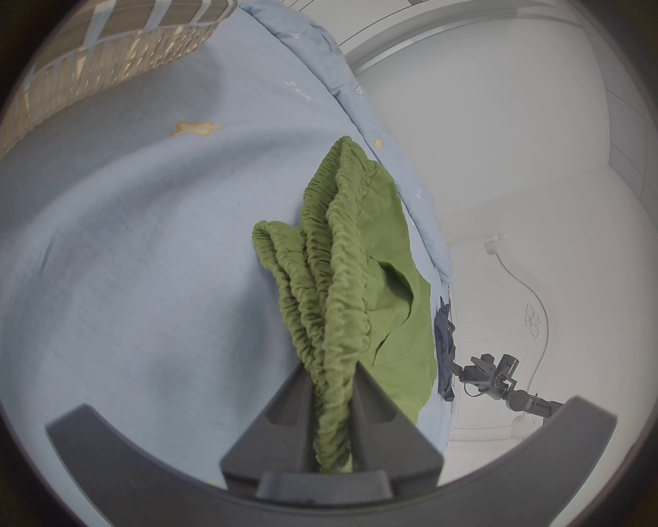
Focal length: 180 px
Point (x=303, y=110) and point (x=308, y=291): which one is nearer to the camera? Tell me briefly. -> Between point (x=303, y=110) and point (x=308, y=291), the one closer to the camera is point (x=308, y=291).
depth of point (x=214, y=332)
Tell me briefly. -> Along the camera's viewing axis, point (x=214, y=332) is 3.1 in out.
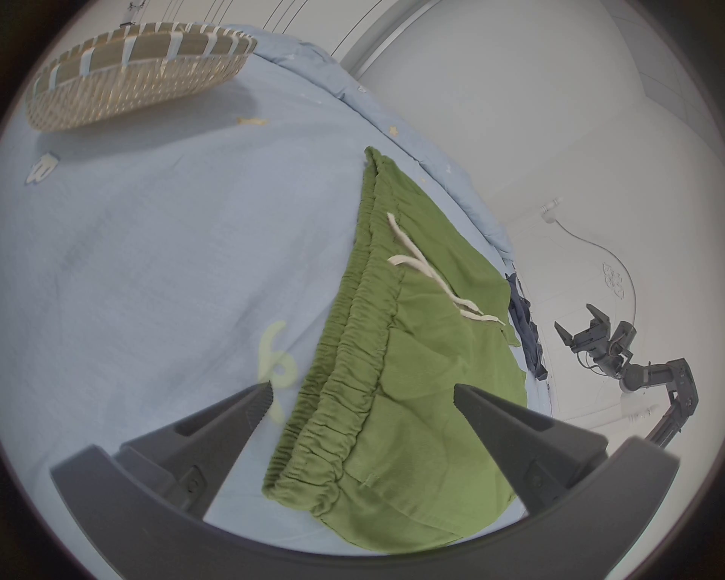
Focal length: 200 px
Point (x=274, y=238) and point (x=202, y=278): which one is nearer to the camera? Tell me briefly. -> Between point (x=274, y=238) and point (x=202, y=278), the one closer to the camera is point (x=202, y=278).
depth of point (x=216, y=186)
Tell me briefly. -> Along the camera's viewing axis, point (x=216, y=186) is 4.0 in out.
